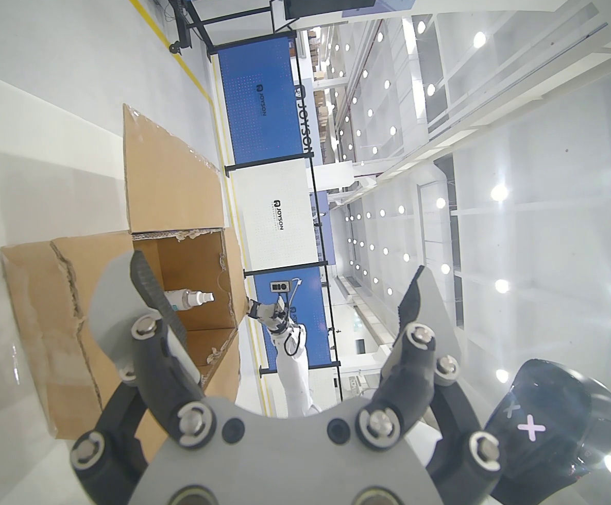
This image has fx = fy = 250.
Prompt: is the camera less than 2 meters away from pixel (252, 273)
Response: No

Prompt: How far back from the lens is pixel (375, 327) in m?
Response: 6.33 meters

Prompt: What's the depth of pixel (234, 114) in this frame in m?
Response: 3.13 meters

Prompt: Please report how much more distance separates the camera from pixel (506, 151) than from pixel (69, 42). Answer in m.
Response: 2.68 meters

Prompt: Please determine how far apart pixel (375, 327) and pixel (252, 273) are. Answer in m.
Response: 4.24 meters

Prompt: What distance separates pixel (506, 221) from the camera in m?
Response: 3.78 meters

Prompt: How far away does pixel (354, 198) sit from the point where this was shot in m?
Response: 6.94 meters

